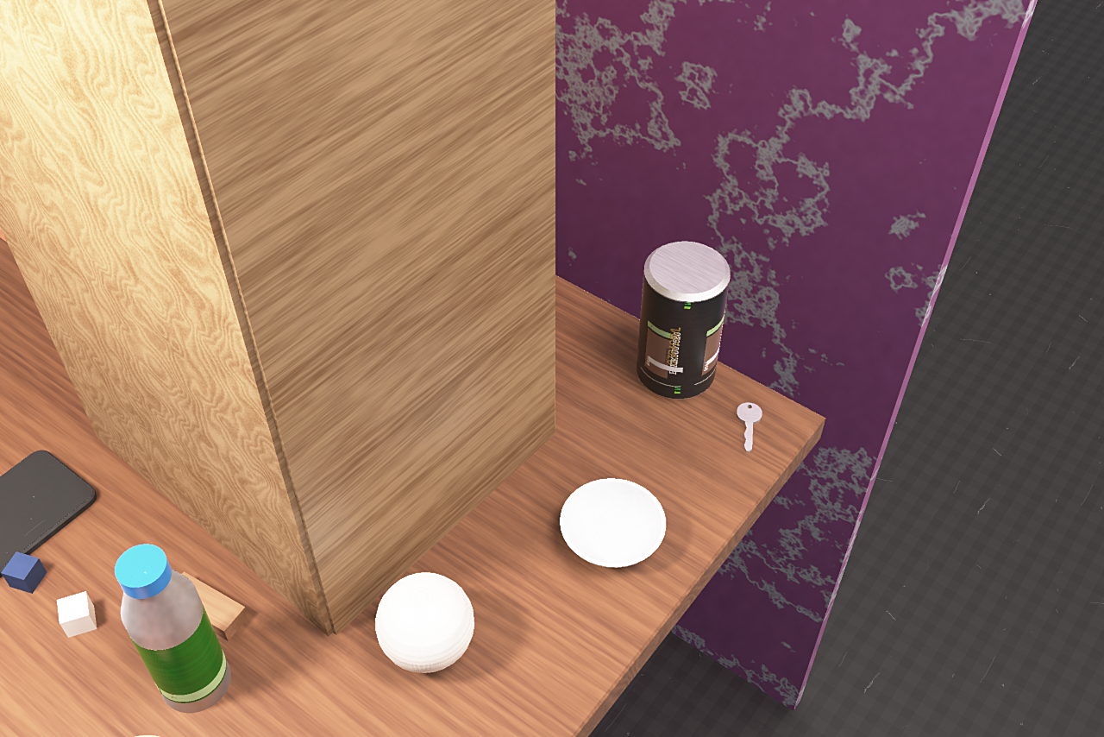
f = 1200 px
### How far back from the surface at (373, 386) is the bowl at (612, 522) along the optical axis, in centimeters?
About 18.0 centimetres

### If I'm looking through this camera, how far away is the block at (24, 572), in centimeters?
About 85.6 centimetres

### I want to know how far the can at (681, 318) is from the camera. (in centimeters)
About 91.0 centimetres

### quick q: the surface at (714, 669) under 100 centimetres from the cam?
No

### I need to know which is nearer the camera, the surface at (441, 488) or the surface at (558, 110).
The surface at (441, 488)

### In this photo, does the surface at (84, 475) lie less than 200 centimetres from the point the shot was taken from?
Yes

